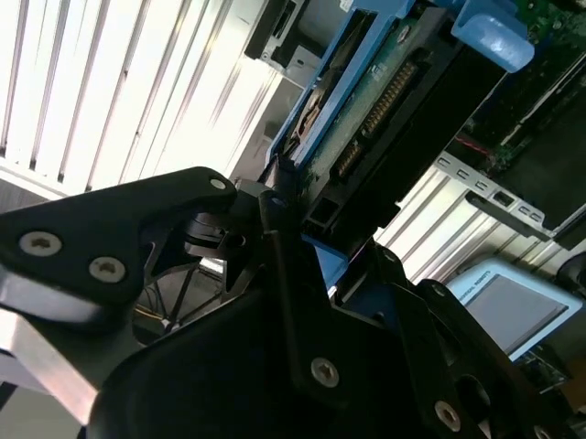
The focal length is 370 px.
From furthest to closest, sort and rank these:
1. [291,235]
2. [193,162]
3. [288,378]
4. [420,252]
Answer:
1. [420,252]
2. [193,162]
3. [291,235]
4. [288,378]

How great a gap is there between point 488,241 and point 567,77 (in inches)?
11.04

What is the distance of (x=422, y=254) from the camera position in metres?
0.583

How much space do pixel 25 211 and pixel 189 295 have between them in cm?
178.8

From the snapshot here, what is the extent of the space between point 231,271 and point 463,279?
0.544m

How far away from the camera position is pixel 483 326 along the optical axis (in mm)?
625

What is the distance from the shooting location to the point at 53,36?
0.425 meters

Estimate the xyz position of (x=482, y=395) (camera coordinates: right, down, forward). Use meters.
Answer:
(0.048, 0.045, 0.091)

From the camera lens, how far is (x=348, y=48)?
0.161 m

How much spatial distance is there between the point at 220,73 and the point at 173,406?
1.459 ft

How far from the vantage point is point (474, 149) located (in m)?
0.317

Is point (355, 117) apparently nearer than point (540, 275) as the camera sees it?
Yes

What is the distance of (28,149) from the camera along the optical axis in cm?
50.1

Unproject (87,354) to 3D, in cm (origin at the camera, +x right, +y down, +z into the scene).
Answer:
(-3.5, 2.3, 6.1)

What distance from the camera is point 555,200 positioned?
0.372 meters

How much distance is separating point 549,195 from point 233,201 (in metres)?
0.402

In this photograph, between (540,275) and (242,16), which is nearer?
(242,16)

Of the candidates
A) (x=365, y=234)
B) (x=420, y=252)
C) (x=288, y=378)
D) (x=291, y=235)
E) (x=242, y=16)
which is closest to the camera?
(x=288, y=378)

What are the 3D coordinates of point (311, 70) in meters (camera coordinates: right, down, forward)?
(0.016, -0.112, 0.276)

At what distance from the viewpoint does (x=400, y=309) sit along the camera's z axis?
9.3cm

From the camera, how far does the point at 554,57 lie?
36.9 centimetres

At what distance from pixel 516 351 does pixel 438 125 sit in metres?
0.729

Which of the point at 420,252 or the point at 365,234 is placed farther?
the point at 420,252
